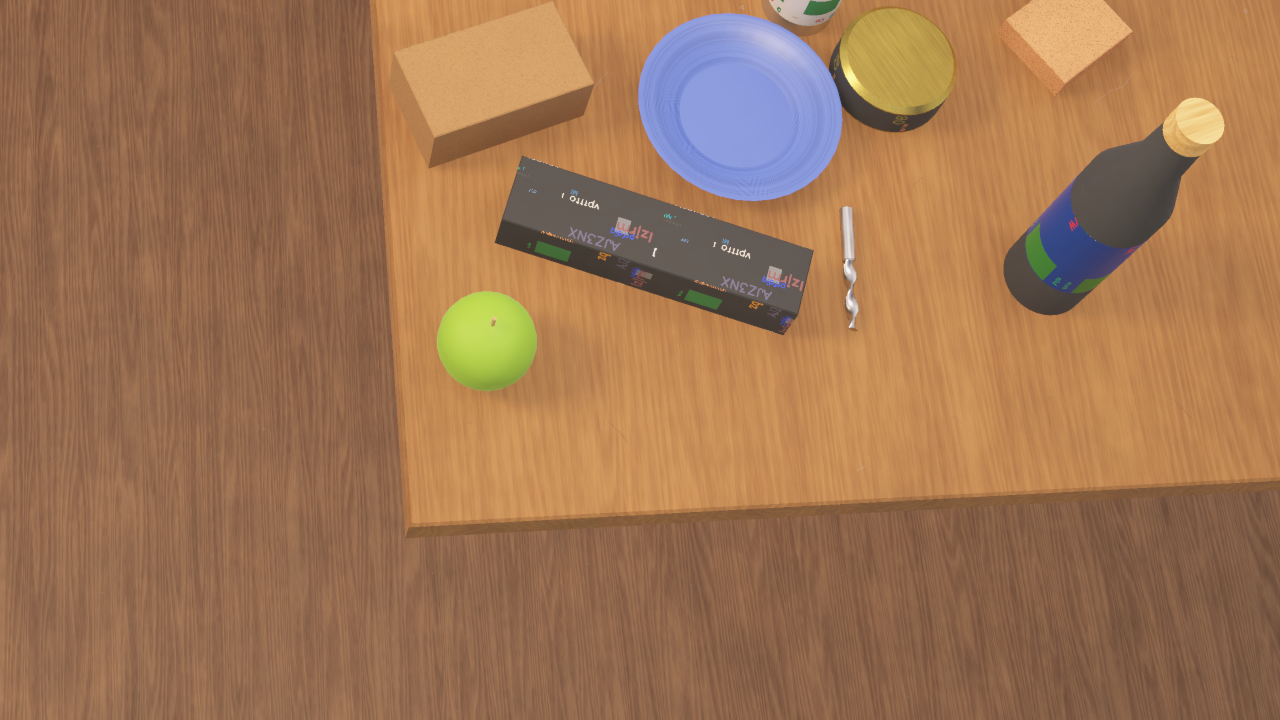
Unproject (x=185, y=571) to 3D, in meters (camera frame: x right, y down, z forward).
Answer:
(-0.489, 0.228, 2.013)

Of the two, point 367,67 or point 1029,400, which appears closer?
point 1029,400

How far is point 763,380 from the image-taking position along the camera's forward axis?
122.5 cm

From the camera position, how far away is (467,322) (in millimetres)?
1141

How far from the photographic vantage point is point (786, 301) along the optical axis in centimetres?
120.6

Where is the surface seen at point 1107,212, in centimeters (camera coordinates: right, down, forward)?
(28.8, -9.1, 115.2)

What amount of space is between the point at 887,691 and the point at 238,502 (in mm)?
756

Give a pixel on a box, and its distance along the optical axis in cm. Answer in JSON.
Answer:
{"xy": [654, 246], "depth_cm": 120.1}

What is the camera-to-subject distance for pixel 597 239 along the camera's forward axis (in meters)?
1.195

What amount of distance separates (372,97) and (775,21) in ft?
3.367

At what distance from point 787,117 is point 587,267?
0.188 meters

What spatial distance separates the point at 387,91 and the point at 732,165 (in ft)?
0.778

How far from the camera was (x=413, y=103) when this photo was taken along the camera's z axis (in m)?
1.206

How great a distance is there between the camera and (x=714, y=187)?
1248 millimetres

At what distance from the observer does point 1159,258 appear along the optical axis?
4.320ft

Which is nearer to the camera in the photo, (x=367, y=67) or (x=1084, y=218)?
(x=1084, y=218)

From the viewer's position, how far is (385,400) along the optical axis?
2123 millimetres
